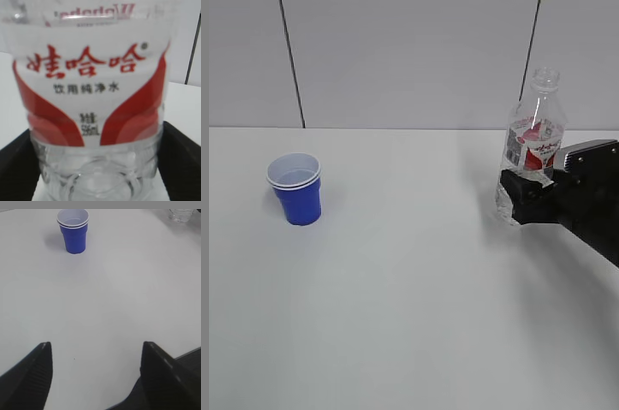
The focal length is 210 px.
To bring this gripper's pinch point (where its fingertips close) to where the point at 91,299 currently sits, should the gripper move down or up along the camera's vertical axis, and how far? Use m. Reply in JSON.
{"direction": "up", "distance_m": 0.049}

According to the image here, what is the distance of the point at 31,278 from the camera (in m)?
0.456

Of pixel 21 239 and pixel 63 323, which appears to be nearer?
pixel 63 323

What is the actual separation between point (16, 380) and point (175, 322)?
0.373 meters

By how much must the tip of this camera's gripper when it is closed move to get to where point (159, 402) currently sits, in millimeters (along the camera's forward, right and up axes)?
(-26, 29, -14)

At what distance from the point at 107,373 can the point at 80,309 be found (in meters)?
0.137

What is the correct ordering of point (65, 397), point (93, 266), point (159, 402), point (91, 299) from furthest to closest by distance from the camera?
point (93, 266) > point (91, 299) > point (65, 397) > point (159, 402)

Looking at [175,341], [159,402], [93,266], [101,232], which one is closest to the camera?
[159,402]

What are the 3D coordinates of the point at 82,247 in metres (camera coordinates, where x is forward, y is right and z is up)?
(0.494, -0.044, 0.151)

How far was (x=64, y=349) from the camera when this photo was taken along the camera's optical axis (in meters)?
0.369

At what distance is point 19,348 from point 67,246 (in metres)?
0.263

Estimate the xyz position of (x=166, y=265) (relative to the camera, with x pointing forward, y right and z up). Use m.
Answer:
(0.490, 0.156, 0.103)

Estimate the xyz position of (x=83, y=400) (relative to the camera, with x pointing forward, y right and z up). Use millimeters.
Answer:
(326, -27, -141)

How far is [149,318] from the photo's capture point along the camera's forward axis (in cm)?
41.0

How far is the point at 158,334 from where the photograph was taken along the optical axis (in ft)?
1.286

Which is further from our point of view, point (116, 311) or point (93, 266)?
point (93, 266)

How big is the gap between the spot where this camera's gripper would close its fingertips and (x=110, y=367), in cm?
24.5

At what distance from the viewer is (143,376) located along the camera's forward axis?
0.384ft

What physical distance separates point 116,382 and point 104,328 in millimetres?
100

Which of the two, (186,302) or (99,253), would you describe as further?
(99,253)

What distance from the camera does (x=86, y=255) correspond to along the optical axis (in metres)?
0.503

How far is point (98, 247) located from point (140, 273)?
0.422ft

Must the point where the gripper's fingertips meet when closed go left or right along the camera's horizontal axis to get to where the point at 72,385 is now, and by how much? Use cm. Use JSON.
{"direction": "left", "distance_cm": 4.2}

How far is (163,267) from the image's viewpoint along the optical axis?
19.16 inches

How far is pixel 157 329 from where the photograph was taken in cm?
39.8

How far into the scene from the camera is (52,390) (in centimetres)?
33.2

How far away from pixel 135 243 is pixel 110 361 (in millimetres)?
318
